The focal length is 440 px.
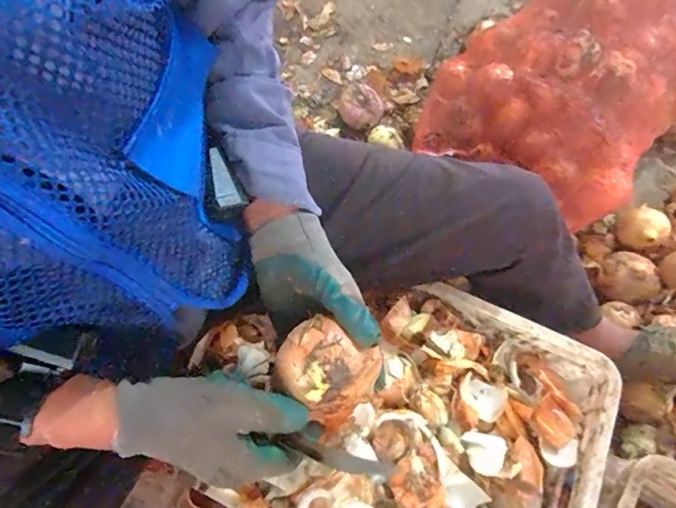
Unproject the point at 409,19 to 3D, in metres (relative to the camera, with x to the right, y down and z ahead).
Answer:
(0.192, -0.625, 1.179)

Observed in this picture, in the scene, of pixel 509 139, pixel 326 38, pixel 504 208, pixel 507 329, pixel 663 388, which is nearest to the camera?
pixel 504 208

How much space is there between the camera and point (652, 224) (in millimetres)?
860

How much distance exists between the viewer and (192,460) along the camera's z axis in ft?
1.140

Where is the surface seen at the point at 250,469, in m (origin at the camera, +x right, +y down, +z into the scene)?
(-0.070, 0.170, 0.350)

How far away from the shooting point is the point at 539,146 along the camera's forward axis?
929mm

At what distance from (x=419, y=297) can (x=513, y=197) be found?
20.0 centimetres

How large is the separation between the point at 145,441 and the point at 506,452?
43.8cm

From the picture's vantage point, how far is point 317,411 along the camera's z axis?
1.277ft

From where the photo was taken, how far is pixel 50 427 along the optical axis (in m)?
0.319

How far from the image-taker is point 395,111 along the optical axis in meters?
1.059

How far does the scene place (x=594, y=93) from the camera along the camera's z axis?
2.838ft

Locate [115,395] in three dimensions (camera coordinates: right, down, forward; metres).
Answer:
(-0.173, 0.110, 0.344)

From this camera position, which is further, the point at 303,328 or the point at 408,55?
the point at 408,55

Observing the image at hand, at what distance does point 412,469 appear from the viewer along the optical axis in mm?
512

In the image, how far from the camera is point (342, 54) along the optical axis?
1.102m

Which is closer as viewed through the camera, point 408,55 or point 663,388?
point 663,388

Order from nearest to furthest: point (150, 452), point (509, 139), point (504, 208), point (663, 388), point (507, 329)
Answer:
point (150, 452) → point (504, 208) → point (507, 329) → point (663, 388) → point (509, 139)

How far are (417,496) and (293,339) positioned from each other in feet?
0.859

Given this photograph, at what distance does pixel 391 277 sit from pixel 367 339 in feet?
0.706

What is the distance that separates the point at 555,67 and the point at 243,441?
0.909m

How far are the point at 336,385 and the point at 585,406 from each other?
1.321 ft

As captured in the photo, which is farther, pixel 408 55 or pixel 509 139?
pixel 408 55
